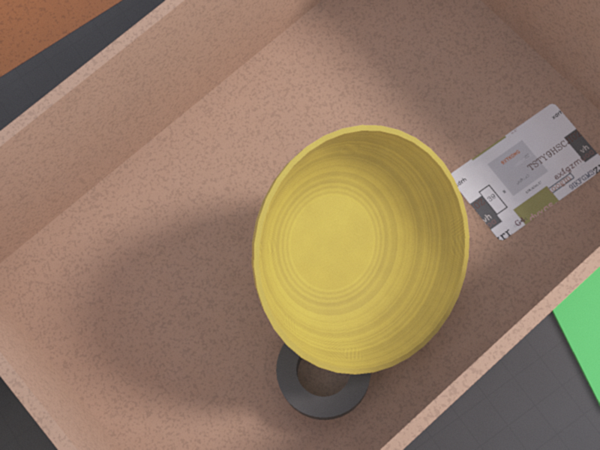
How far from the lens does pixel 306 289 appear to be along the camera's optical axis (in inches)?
21.98

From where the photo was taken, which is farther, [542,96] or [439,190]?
[542,96]

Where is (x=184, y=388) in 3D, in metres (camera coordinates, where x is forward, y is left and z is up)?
(0.577, 0.070, -0.099)

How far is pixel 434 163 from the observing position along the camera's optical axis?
1.792ft

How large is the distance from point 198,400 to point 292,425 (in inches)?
2.32

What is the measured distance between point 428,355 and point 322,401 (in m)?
0.073

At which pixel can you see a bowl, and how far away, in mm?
(361,249), 573 mm

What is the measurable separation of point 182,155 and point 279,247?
0.370 feet

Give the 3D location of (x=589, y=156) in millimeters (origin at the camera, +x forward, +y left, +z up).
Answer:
(606, -185, 44)

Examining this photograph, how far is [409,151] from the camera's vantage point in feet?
1.790

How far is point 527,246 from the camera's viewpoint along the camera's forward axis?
592 millimetres

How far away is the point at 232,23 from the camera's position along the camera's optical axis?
0.580 m

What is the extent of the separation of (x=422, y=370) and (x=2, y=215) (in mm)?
266

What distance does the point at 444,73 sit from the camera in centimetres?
62.7

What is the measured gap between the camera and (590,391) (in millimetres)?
571

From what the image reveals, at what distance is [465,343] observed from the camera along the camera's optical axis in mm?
577

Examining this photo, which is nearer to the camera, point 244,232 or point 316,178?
point 316,178

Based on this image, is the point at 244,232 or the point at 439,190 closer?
the point at 439,190
